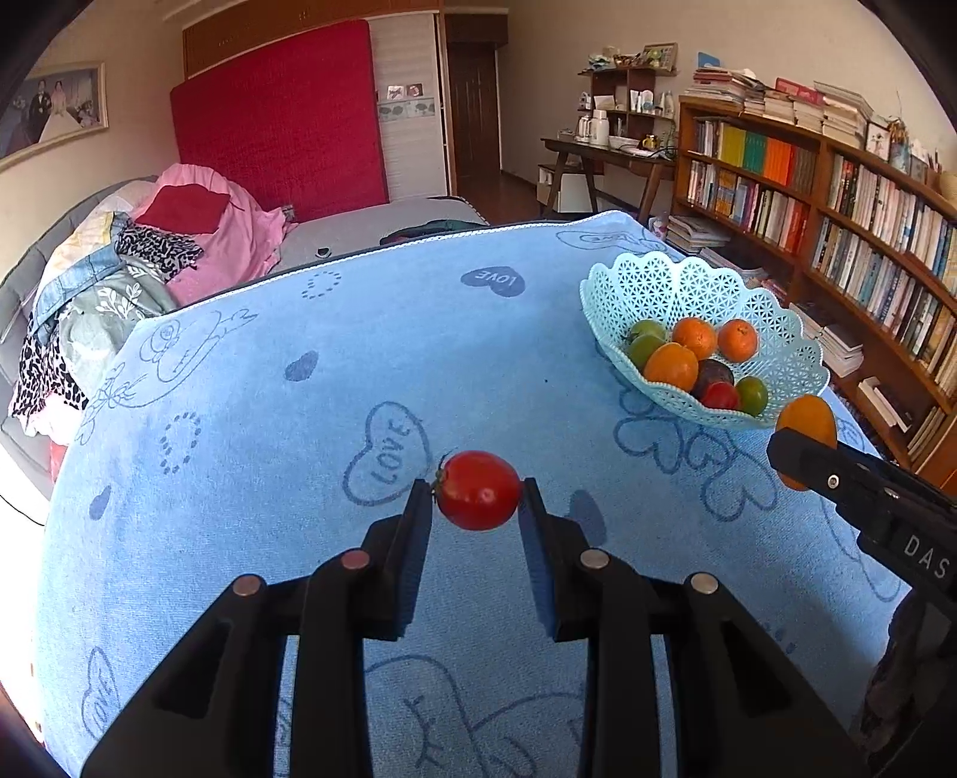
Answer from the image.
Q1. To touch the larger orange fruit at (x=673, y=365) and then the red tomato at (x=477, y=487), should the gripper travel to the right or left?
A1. Left

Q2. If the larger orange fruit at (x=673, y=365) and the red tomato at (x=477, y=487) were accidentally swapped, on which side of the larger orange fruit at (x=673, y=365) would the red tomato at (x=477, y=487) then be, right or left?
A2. Right

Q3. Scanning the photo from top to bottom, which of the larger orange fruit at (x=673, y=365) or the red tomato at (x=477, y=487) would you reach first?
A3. The larger orange fruit

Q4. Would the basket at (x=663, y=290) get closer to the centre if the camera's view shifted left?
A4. No

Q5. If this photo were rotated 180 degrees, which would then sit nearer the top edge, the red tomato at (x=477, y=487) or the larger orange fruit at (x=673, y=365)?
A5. The red tomato

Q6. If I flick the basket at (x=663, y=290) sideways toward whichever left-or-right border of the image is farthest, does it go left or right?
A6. Left

